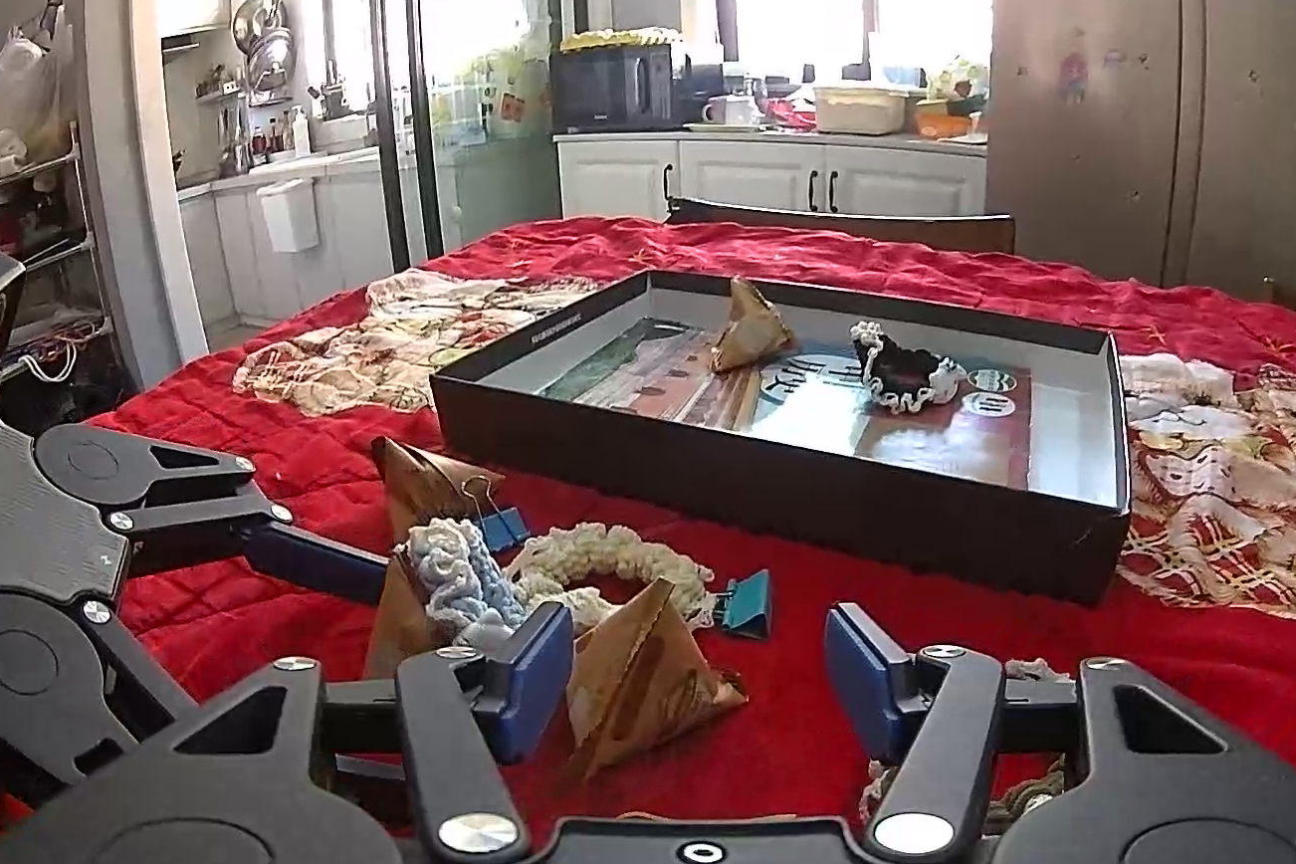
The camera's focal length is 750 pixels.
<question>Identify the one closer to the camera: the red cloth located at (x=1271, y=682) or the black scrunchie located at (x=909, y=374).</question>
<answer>red cloth</answer>
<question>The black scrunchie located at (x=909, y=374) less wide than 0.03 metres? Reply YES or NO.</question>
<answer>NO</answer>
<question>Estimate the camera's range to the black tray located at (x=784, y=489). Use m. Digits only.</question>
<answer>0.282</answer>
